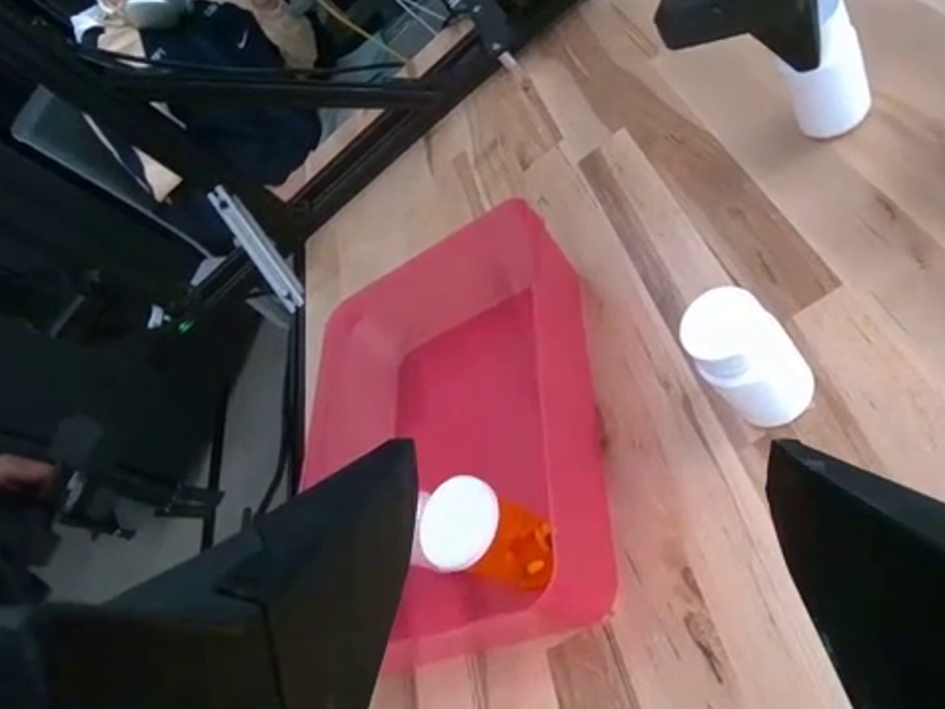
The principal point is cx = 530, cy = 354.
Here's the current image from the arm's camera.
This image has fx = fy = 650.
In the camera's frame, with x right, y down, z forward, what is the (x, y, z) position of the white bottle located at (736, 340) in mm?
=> 80, -5, 265
